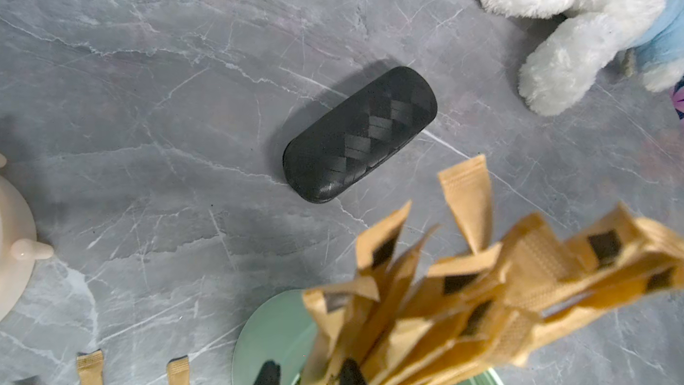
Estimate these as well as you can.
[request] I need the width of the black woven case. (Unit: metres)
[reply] Approx. 0.057 m.
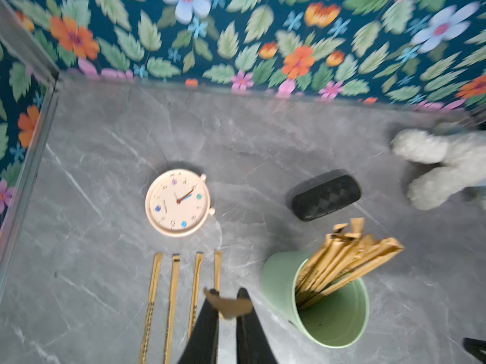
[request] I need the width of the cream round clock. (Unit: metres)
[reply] Approx. 0.124 m.
